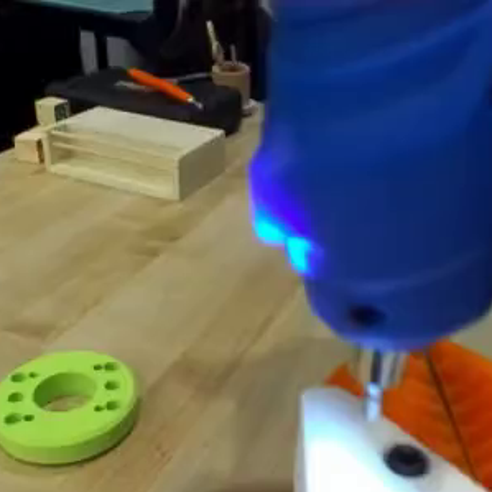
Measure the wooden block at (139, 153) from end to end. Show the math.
Physical span ≈ 21.2 cm
Endpoints: (45, 135), (223, 170)
Span in pixels = √((223 - 45)² + (170 - 135)²) = 181 px
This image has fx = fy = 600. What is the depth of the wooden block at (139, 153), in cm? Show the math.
Distance from the camera = focal length · physical span / span in pixels = 600 · 21.2 / 181 = 70.3 cm
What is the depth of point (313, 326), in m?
0.485
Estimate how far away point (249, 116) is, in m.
0.961
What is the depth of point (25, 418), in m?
0.356
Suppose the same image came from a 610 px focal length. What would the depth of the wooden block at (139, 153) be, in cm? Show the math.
Distance from the camera = focal length · physical span / span in pixels = 610 · 21.2 / 181 = 71.4 cm
